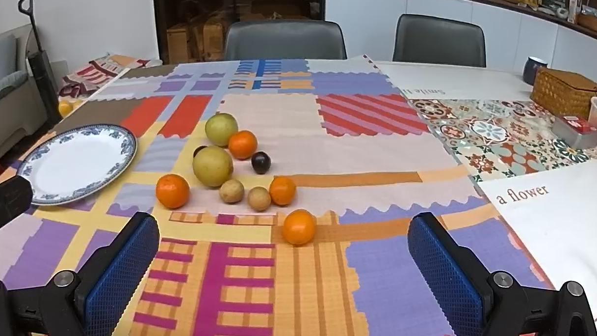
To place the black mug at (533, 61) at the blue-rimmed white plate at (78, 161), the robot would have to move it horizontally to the left in the image.
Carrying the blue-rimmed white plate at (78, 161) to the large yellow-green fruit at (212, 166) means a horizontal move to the right in the frame.
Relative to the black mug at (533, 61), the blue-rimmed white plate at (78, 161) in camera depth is closer.
